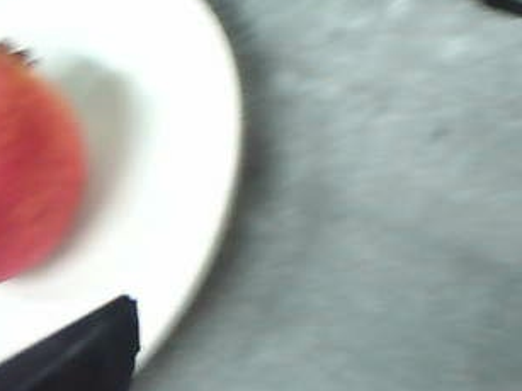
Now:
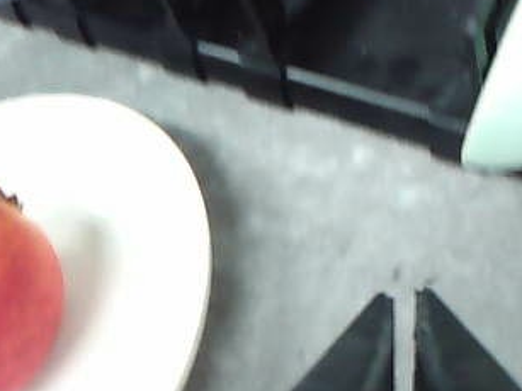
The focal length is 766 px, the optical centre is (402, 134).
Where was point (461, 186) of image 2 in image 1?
[512, 35]
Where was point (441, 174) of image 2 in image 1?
[489, 23]
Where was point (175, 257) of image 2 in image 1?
[202, 116]
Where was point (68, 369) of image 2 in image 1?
[97, 233]
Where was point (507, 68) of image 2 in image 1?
out of view
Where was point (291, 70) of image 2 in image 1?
out of view
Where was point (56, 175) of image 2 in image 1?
[72, 35]
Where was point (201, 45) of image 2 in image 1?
out of view
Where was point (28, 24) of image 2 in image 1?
out of view
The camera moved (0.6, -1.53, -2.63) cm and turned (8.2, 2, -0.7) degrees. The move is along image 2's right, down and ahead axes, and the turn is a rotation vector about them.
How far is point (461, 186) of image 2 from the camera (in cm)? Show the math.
In image 1: (512, 35)
Lens distortion: small
With the camera's turn undone = (512, 35) rotated by (-8.2, -2, 0.7) degrees = (485, 147)
Parallax in y = 147 − 186 = -39 px
Pixels from centre = 147 − 134 = 13 px
Depth = (focal length × move down − pixels from centre × move ahead) ÷ parallax = (766 × (-1.53) − 13 × (-2.63)) ÷ (-39) = (-1171.98 − (-34.19)) ÷ (-39) = -1137.79 ÷ (-39) = 29.2 cm
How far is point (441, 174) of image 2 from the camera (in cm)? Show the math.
In image 1: (489, 23)
Lens distortion: small
With the camera's turn undone = (489, 23) rotated by (-8.2, -2, 0.7) degrees = (462, 134)
Parallax in y = 134 − 174 = -40 px
Pixels from centre = 134 − 134 = 0 px
Depth = (focal length × move down − pixels from centre × move ahead) ÷ parallax = (766 × (-1.53) − 0 × (-2.63)) ÷ (-40) = (-1171.98 − 0) ÷ (-40) = -1171.98 ÷ (-40) = 29.3 cm
